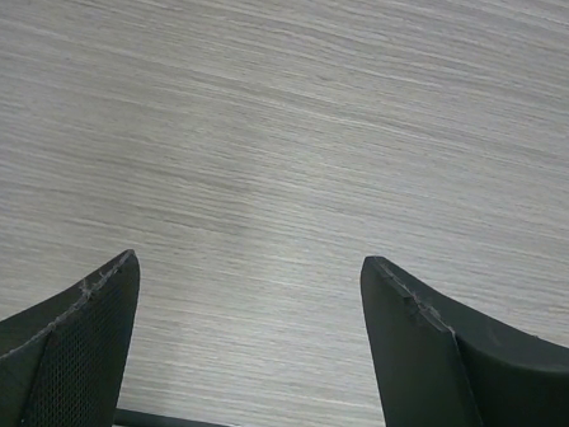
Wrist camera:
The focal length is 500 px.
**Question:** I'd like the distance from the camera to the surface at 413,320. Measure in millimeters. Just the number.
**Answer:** 104

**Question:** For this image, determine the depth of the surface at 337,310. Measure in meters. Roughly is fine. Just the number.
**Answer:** 0.35

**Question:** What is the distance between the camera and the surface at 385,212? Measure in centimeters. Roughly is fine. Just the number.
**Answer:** 35

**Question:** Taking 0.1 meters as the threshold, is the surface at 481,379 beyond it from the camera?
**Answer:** No

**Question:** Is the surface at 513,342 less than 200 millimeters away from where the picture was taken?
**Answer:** Yes

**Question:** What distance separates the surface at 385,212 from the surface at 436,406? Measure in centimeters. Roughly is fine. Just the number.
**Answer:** 26

